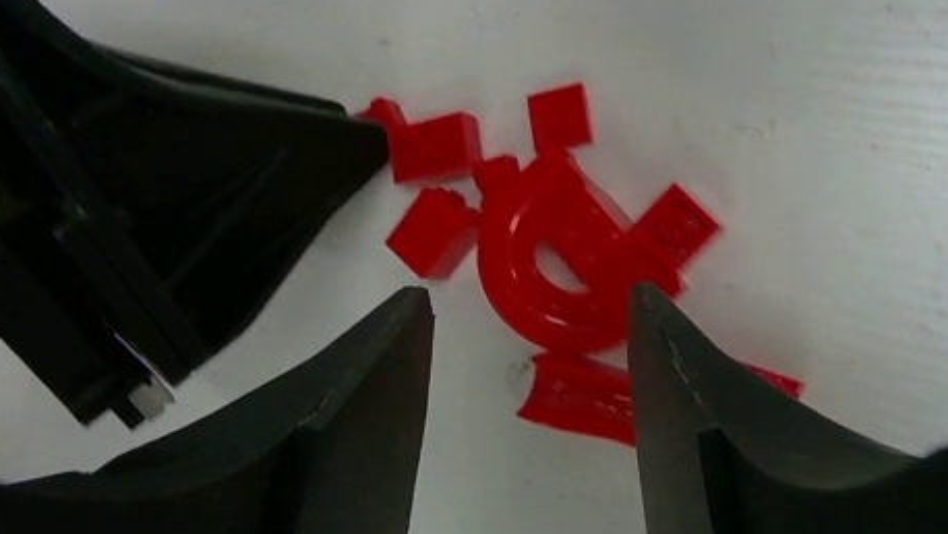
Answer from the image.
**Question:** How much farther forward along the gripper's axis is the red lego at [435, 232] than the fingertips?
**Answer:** Approximately 5.1 centimeters.

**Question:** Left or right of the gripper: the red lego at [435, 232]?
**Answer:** Left.

